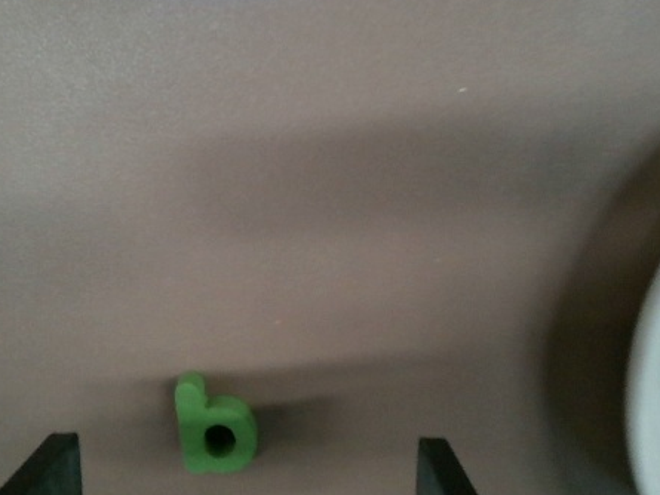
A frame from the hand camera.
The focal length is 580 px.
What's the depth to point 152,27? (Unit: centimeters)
15.9 cm
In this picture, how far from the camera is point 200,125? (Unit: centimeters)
16.5 cm
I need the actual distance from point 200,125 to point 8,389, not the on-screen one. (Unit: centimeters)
10.8 cm
